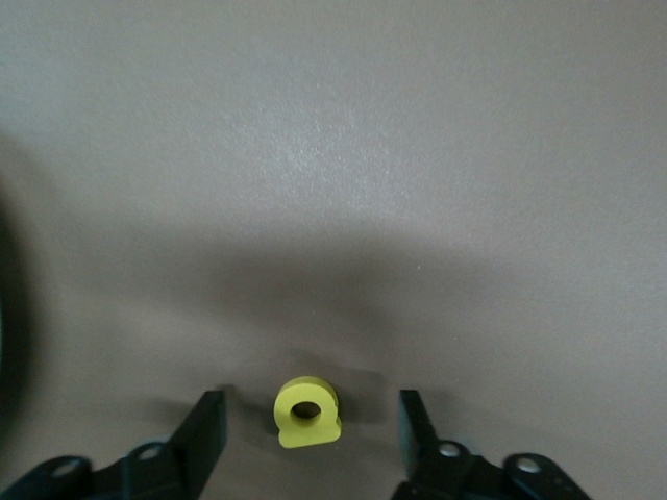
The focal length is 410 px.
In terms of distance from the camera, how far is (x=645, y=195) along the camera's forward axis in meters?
0.155

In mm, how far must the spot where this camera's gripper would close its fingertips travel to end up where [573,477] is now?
112

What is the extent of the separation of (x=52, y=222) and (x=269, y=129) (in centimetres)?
8.9

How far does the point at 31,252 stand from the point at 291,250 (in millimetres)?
99

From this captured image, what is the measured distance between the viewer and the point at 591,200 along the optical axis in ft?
0.507

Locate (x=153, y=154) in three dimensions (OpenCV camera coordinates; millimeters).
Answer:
(-69, -37, 151)

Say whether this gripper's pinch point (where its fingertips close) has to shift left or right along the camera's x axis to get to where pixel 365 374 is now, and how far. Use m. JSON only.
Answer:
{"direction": "right", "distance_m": 0.022}

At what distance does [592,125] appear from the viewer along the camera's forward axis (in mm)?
152

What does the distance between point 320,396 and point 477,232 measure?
8.7cm

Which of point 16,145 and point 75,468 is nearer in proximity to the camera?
point 75,468

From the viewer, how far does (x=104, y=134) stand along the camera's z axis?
150 mm

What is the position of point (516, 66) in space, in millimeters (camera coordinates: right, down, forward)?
(67, -70, 149)

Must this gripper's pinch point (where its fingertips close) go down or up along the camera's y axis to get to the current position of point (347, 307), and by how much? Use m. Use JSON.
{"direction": "up", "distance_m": 0.042}

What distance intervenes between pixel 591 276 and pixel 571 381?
43 mm

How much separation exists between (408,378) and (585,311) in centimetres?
7.5

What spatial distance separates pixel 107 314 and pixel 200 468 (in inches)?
2.73

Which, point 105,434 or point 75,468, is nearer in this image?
point 75,468

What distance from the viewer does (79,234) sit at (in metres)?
0.152

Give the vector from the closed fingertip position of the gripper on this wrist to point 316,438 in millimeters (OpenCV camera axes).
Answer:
(2, 8, -10)

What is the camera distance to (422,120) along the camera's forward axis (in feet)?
0.494

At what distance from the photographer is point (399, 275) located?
0.156m

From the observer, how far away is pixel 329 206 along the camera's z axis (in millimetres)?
153

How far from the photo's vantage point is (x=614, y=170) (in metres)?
0.154

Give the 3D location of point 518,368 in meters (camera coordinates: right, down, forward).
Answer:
(0.073, 0.045, 0.161)

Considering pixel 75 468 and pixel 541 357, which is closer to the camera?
pixel 75 468
